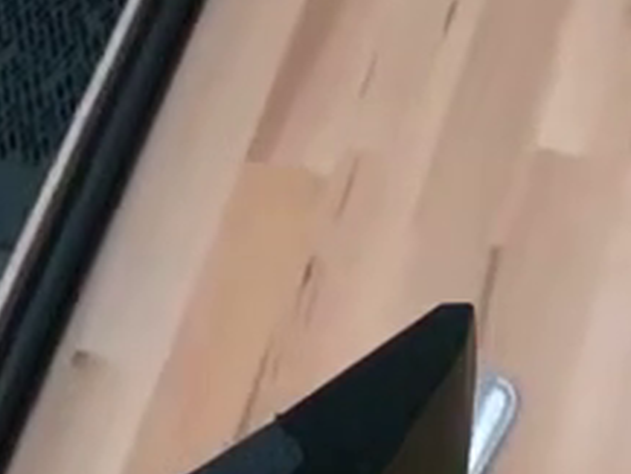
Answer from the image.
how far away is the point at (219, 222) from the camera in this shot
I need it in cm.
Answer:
44.9
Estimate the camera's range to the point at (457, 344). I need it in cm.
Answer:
9.2
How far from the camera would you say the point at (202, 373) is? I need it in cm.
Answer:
43.0
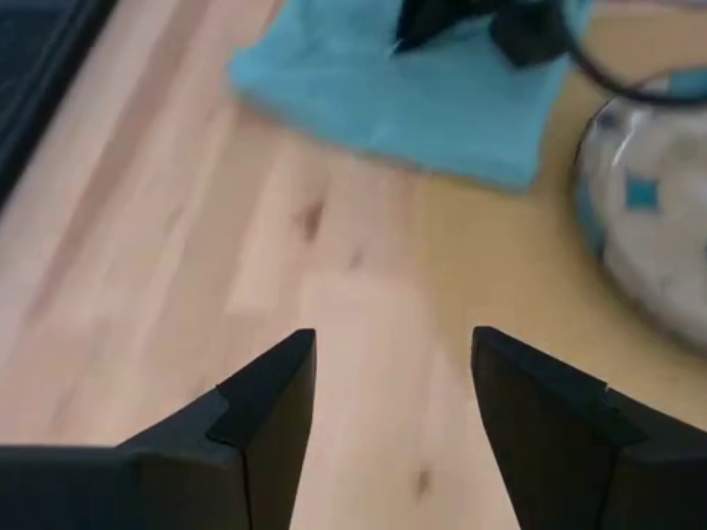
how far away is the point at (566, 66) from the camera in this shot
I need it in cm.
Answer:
35.3
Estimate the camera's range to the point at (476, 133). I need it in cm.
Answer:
32.5
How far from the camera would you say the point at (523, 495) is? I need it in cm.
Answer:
8.2
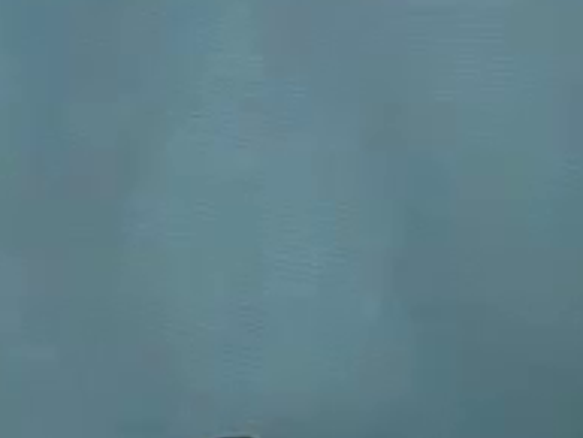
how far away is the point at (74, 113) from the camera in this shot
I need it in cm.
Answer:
13.0
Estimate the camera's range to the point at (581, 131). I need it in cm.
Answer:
11.6
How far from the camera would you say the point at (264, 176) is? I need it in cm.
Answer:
12.2
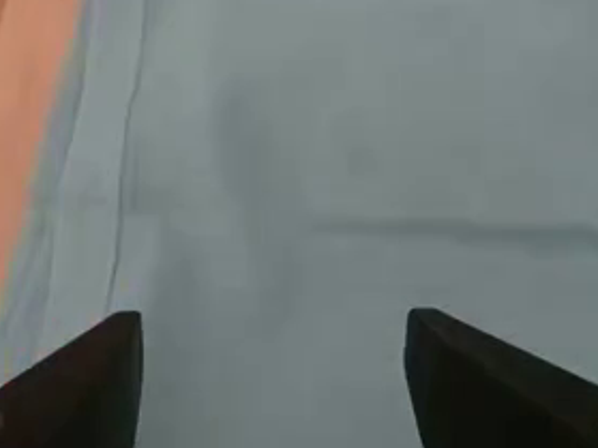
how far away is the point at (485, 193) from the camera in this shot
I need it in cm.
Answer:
18.0
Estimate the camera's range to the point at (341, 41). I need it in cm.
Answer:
19.9
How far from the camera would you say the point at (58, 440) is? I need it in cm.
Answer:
6.3
